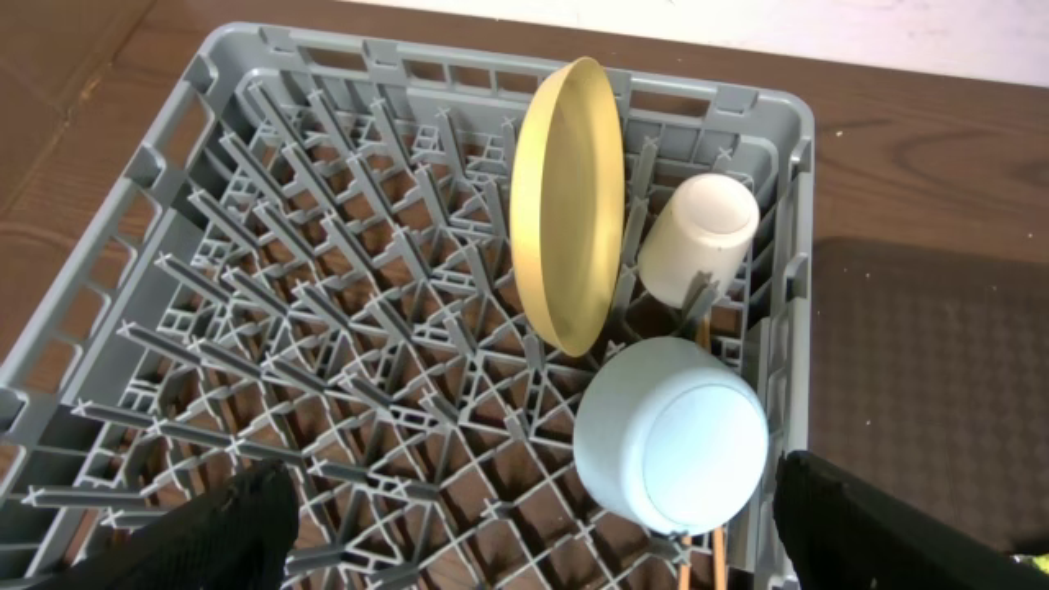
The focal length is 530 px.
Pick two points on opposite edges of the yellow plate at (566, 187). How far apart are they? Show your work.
Physical size ≈ 16.8 cm
Edge pixels: (567, 66), (567, 353)
Size in the image = 353 − 66 = 287 px
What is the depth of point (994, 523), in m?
0.359
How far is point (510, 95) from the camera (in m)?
0.455
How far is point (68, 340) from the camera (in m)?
0.371
